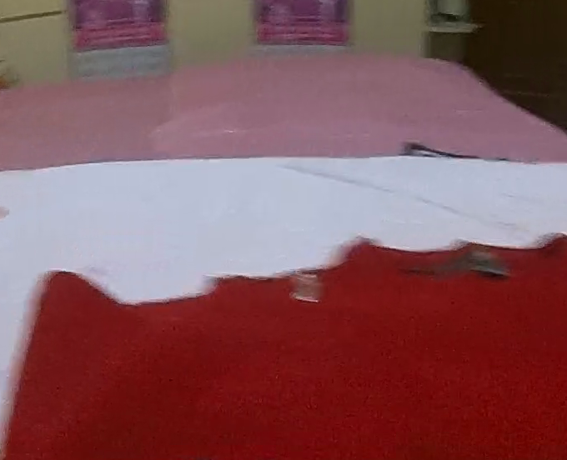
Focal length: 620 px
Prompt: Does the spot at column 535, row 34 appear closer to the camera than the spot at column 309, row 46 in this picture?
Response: no

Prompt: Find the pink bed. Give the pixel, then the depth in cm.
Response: column 279, row 109, 140.0cm

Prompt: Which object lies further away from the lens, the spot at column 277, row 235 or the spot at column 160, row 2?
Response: spot at column 160, row 2

